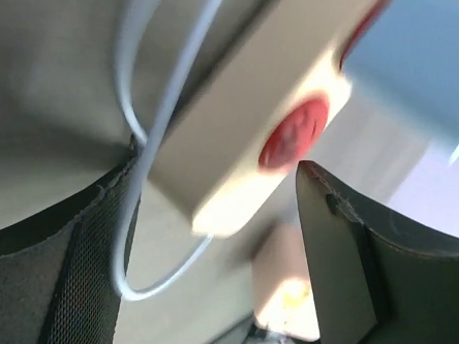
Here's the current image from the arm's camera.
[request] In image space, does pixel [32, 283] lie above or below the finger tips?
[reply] below
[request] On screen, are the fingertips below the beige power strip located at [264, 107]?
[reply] yes
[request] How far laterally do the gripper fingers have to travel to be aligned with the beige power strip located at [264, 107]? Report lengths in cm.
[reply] 1.4 cm to the right
